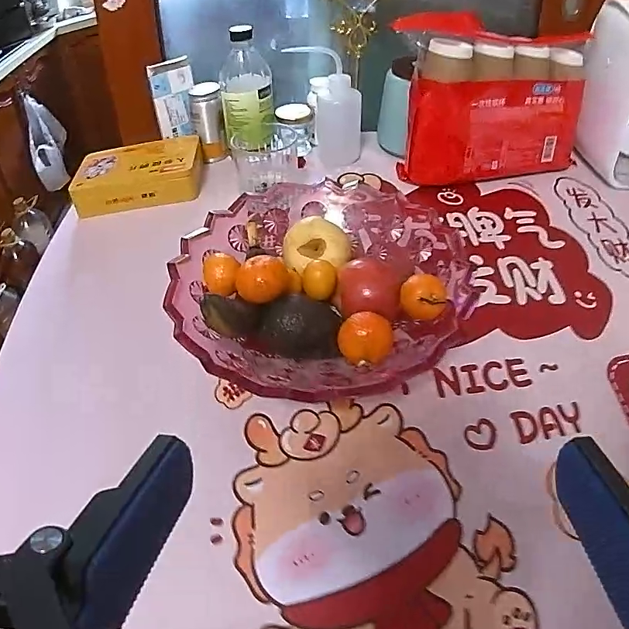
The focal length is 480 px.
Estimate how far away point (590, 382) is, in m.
0.42
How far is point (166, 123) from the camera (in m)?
0.63
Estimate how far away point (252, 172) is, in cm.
57.0
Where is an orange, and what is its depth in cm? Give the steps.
Location: (364, 340)
Endpoints: (338, 338), (392, 338)
Size in pixels = 392 − 338 = 54 px
Actual size ≈ 4.4 cm
Distance from the camera = focal length × actual size / size in pixels = 480 × 4.4 / 54 = 39.1 cm
